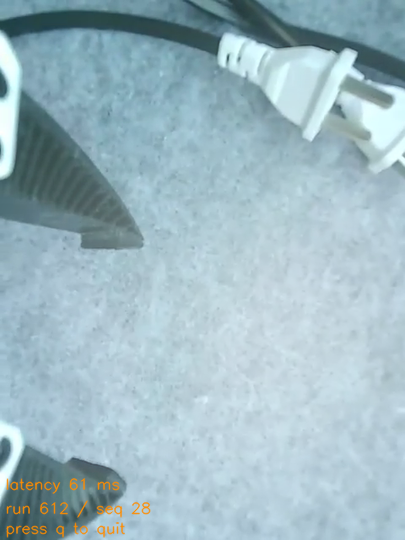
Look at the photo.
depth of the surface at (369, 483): 13.1 centimetres.
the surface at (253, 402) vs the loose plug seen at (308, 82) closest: The loose plug seen at (308, 82).
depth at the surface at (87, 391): 13.0 centimetres.
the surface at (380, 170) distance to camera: 11.3 centimetres.
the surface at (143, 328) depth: 12.8 centimetres.
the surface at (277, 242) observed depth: 12.6 centimetres.
